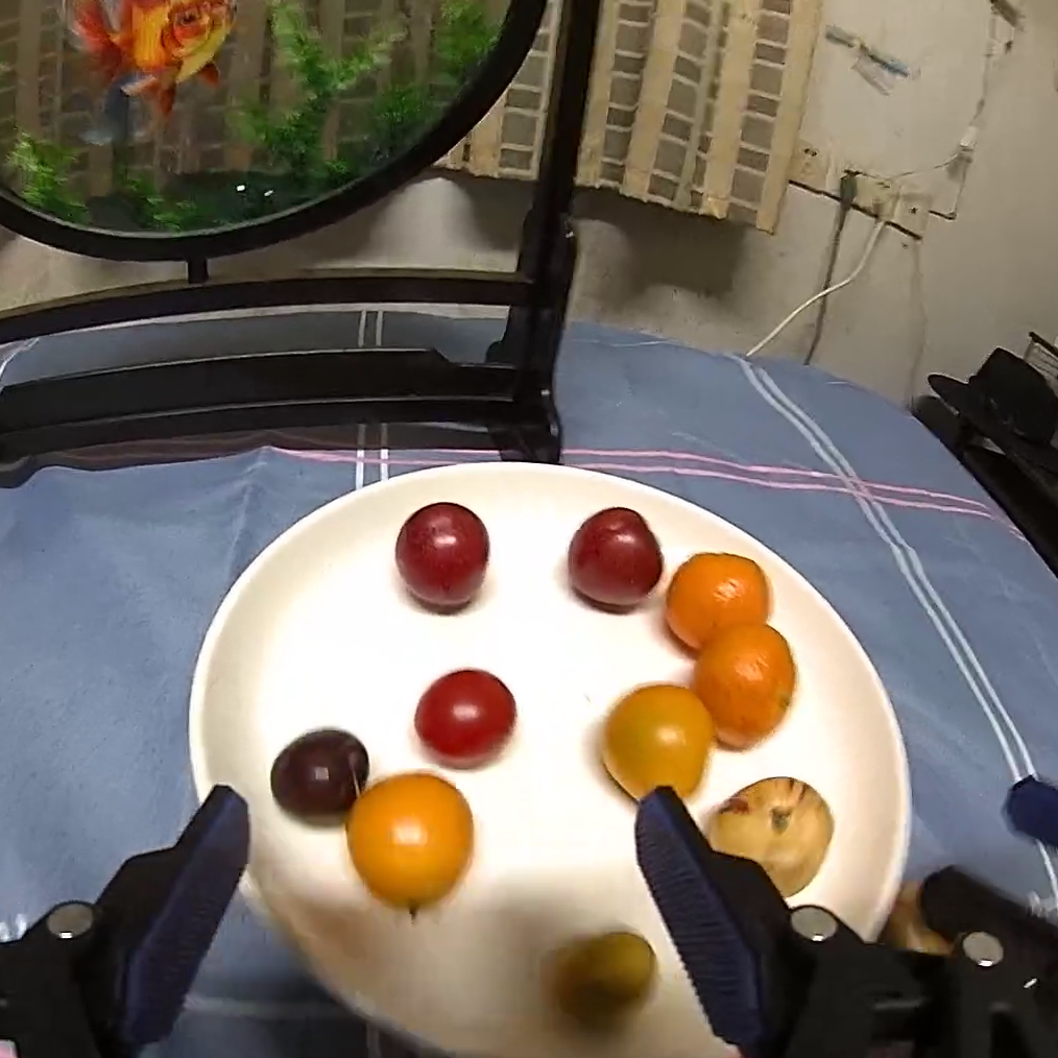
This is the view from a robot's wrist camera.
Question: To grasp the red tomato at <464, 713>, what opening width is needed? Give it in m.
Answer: 0.032 meters

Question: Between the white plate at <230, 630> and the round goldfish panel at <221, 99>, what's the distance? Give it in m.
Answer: 0.232 meters

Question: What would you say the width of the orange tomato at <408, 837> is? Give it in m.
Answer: 0.034 meters

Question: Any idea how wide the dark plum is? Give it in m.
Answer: 0.025 meters

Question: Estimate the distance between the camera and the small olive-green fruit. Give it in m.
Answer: 0.142 meters

